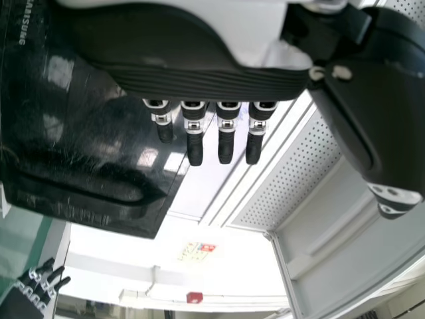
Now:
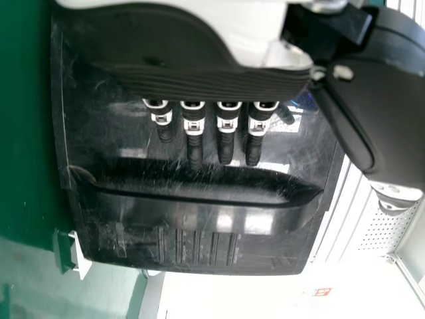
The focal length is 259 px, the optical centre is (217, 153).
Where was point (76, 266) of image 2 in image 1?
[1, 208]
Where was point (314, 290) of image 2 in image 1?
[200, 245]
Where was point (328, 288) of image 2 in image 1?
[212, 245]
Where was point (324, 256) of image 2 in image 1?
[209, 220]
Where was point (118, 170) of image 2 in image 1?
[33, 156]
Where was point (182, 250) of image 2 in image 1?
[72, 210]
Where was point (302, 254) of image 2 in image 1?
[153, 228]
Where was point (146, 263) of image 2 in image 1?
[48, 213]
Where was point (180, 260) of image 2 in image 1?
[71, 216]
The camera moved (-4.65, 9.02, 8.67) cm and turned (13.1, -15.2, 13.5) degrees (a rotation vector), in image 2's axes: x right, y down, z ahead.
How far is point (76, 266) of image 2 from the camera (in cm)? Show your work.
In image 1: (1, 208)
Lens distortion: too large to triangulate
Estimated depth ~ 24.9 cm
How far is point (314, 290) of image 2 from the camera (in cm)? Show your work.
In image 1: (200, 245)
Lens distortion: too large to triangulate
Estimated depth ~ 83.2 cm
